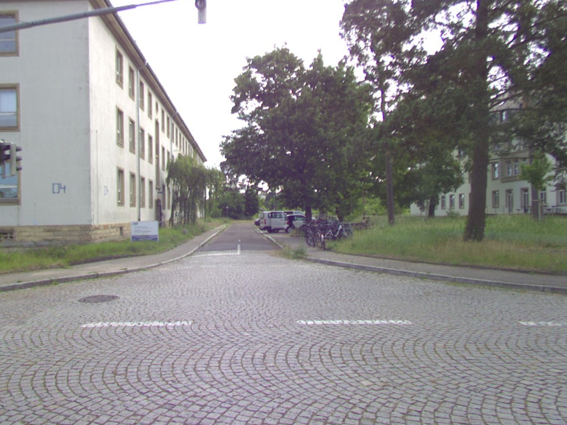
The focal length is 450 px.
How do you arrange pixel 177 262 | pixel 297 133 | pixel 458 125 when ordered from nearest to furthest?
1. pixel 458 125
2. pixel 177 262
3. pixel 297 133

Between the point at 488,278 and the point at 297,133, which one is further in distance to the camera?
the point at 297,133

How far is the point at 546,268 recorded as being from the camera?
11.5m

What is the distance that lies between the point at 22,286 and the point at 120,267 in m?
3.74

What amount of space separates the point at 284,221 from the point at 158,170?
11.7 meters

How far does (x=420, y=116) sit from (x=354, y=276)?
6056 millimetres

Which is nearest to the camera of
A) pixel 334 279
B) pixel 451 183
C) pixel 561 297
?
pixel 561 297

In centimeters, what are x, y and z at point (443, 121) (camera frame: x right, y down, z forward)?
(448, -253, 1348)

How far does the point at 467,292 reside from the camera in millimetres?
8912

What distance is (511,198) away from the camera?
5876 centimetres

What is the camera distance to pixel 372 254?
15282 millimetres

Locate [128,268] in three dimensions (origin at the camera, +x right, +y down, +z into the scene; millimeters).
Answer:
(-4670, 1637, 12955)

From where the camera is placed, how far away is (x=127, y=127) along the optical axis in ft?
89.4

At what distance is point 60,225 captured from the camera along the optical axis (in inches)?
787

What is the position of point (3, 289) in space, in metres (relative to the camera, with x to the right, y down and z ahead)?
(-6.36, 1.71, 9.42)

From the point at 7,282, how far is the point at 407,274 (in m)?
9.83

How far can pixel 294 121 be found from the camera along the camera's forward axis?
1067 inches

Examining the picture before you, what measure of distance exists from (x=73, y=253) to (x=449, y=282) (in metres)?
14.3

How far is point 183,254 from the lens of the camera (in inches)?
693

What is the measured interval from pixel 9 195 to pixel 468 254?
22.1 metres

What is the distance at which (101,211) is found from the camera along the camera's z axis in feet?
71.6

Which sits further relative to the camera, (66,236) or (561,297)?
(66,236)

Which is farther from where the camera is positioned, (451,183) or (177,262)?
(451,183)
